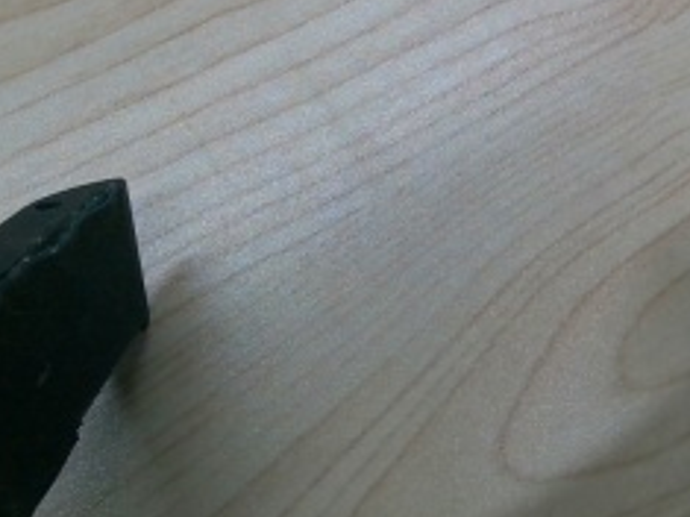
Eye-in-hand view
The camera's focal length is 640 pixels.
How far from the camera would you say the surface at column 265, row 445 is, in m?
0.09
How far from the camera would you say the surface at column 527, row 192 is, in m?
0.10
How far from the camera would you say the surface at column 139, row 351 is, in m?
0.10
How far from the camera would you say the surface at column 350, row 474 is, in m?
0.09
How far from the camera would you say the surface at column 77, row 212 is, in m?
0.08
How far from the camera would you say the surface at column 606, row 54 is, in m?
0.11
